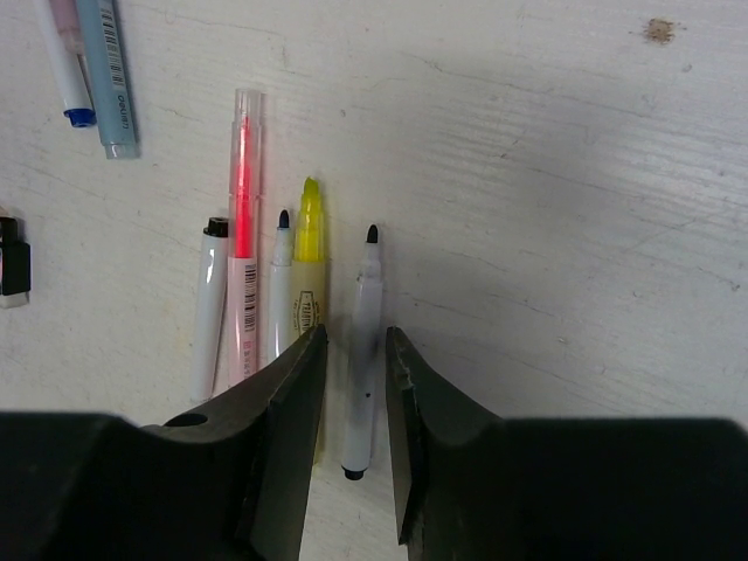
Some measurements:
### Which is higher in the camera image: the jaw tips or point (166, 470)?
In the camera image, the jaw tips appear higher than point (166, 470).

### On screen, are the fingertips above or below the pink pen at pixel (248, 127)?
In the frame, the fingertips are below the pink pen at pixel (248, 127).

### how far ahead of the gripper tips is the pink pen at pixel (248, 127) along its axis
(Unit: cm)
Approximately 5.3 cm.

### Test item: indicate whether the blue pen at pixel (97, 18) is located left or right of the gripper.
Left, I think.

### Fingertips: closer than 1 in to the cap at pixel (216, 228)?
No

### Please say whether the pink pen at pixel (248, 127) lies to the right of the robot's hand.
No

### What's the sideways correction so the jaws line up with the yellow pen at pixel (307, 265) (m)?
0.015 m to the left, more or less.

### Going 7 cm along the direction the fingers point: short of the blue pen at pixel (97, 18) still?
Yes

